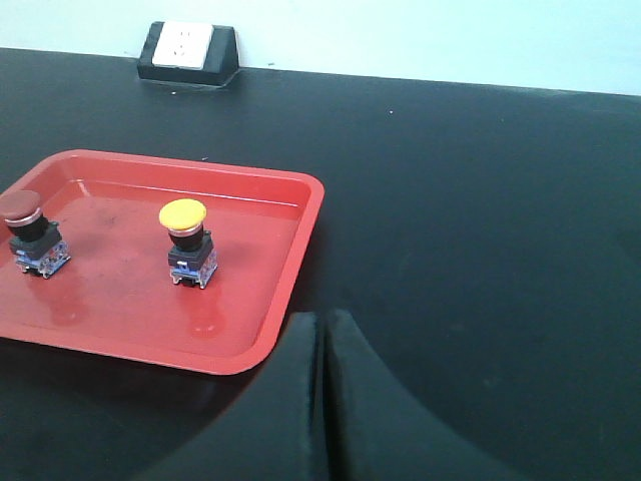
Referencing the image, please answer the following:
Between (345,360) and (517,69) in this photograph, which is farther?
(517,69)

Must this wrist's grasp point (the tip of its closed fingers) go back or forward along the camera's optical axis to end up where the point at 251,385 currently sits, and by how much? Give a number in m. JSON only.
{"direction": "back", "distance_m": 0.036}

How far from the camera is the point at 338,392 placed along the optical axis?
0.302ft

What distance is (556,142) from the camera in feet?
2.199

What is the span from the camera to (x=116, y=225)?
528 mm

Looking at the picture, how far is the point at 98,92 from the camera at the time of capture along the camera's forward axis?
0.798 metres

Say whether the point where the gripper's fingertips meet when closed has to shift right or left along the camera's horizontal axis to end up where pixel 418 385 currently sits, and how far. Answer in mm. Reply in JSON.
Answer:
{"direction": "right", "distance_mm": 75}

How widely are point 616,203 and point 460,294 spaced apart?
0.247 m

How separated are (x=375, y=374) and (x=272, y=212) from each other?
1.523ft

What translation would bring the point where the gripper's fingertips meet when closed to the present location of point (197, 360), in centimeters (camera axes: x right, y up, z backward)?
(-8.8, -6.8, -23.9)

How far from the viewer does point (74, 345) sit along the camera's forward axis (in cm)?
37.2

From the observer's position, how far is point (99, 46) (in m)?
0.918

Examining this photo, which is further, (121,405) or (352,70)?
(352,70)

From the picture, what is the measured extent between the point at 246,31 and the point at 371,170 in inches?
15.58

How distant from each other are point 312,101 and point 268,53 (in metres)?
0.160

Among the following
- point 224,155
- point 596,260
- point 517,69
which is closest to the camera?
point 596,260

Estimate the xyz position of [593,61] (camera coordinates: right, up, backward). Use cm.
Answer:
(42.0, 25.0, -76.7)

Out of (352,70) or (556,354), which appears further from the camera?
(352,70)

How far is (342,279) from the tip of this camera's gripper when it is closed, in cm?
34.8

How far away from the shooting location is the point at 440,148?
0.660m

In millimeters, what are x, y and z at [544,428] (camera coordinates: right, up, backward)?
(158, -144, -352)

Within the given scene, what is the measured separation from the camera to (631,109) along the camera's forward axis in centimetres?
74.5

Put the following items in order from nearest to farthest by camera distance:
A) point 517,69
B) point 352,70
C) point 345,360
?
point 345,360 → point 517,69 → point 352,70

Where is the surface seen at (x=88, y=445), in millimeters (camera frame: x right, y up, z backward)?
(-159, -153, -344)

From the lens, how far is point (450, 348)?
0.405 metres

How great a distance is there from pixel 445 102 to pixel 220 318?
0.514 meters

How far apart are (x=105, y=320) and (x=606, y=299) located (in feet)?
1.442
